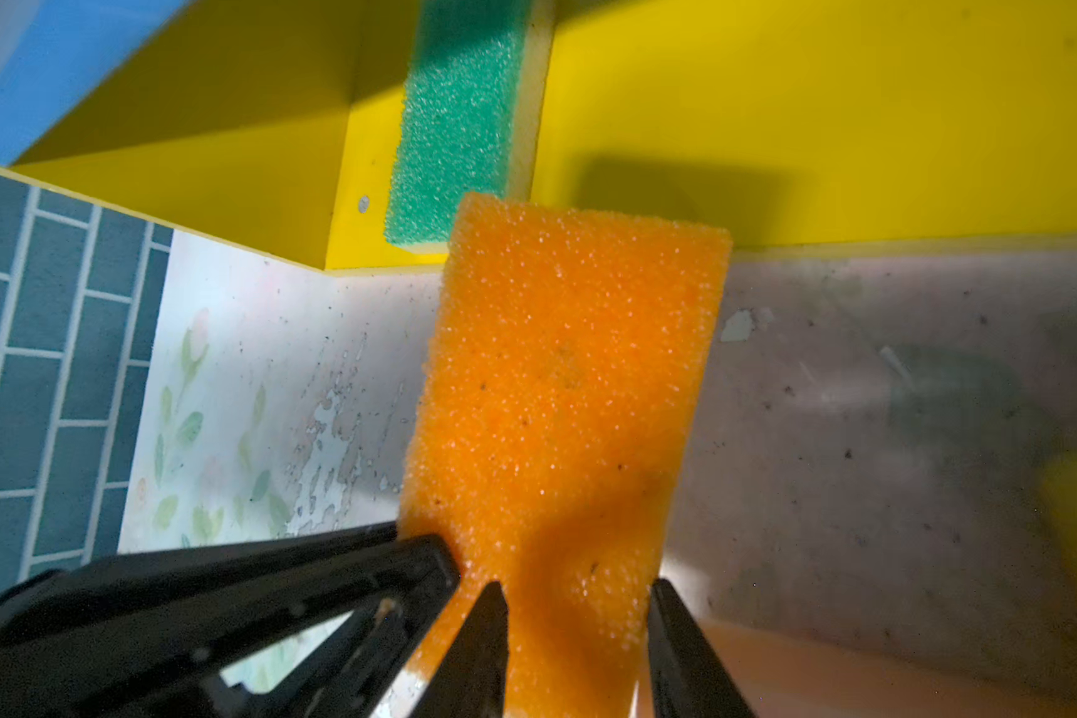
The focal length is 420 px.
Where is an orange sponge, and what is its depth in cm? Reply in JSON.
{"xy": [579, 299], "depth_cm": 10.1}
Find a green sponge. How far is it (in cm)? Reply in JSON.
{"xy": [482, 40], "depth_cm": 17.9}
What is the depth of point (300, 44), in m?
0.235
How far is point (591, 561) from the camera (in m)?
0.092
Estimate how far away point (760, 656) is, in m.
0.125
